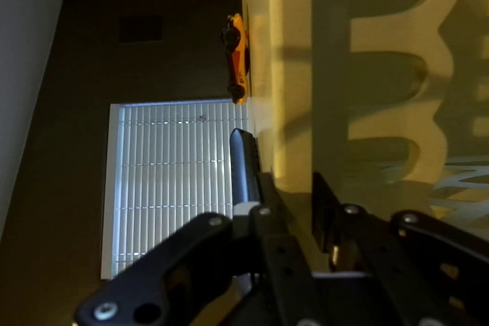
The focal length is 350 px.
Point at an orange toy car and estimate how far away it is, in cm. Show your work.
Location: (239, 60)
Edge pixels: (233, 14), (237, 103)
Apparent size = √((237 − 233)² + (103 − 14)²) = 89 px
Actual size ≈ 7.1 cm
Depth = focal length × actual size ÷ apparent size = 350 × 7.1 ÷ 89 = 27.9 cm
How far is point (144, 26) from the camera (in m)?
2.480
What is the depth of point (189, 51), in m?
2.414
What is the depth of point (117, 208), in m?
2.148
